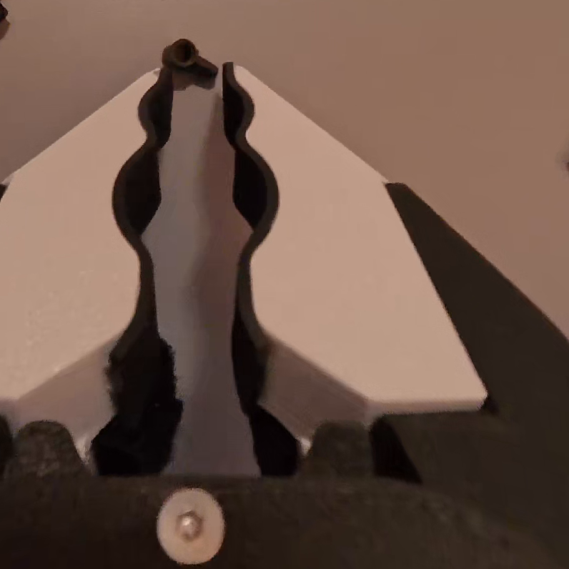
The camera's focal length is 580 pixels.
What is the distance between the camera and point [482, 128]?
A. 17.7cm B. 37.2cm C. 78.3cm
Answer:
A
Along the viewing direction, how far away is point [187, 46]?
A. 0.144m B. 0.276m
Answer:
A
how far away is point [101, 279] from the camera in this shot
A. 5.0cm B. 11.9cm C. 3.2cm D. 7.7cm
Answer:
D
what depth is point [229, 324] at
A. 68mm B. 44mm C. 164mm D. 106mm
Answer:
C
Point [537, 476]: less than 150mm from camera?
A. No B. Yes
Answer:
B
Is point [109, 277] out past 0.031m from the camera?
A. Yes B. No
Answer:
A
